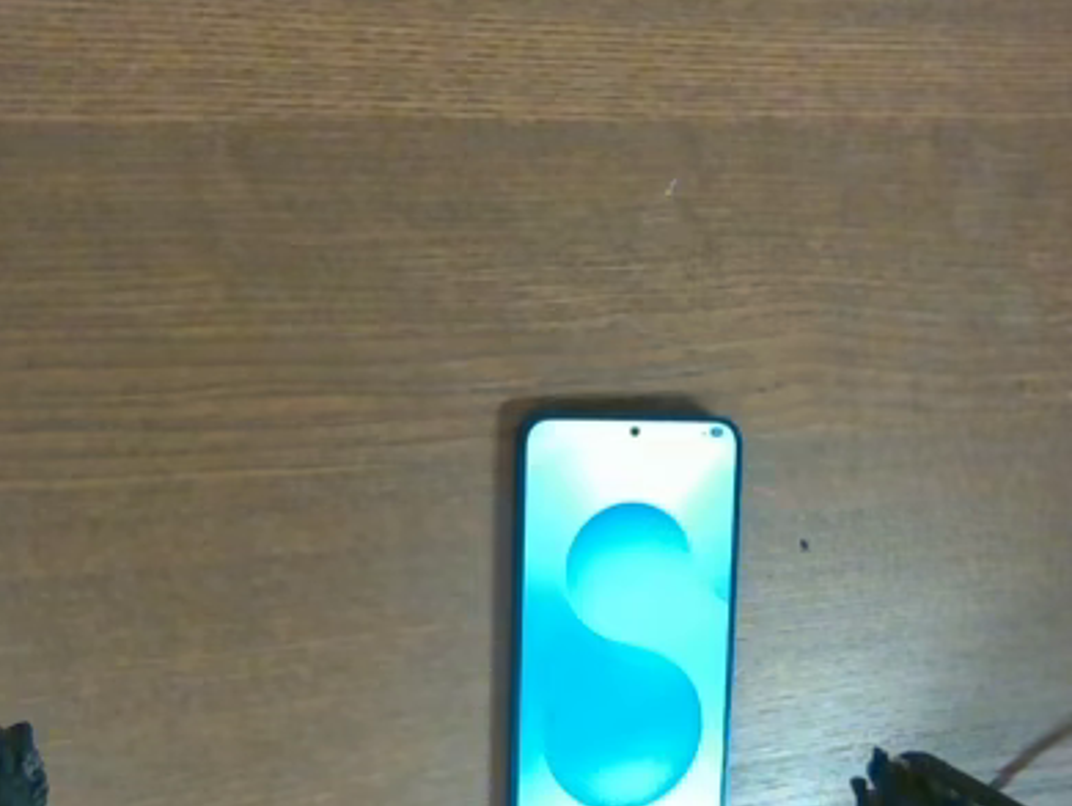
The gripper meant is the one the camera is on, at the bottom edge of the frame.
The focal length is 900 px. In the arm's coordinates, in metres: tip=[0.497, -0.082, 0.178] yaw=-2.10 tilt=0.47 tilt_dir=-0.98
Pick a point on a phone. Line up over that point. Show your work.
Phone: at (628, 480)
Going straight down, the gripper lands at: (333, 565)
Error right in the picture ≈ 0.093 m
Error up in the picture ≈ 0.027 m
Picture right, in the arm's axes = (cos(yaw), sin(yaw)) = (cos(-2.10), sin(-2.10)) = (-0.505, -0.863)
Picture up, in the arm's axes = (-sin(yaw), cos(yaw)) = (0.863, -0.505)
Move = error right × picture right + error up × picture up = 0.093 × (-0.505, -0.863) + 0.027 × (0.863, -0.505) = (-0.024, -0.094) m
Target = tip + move = (0.497, -0.082) + (-0.024, -0.094) = (0.473, -0.176) m
Length of the move = √((-0.024)² + (-0.094)²) = 0.097 m
Lined up before the move (within 0.02 m)? 0.097 ≥ 0.02, so no
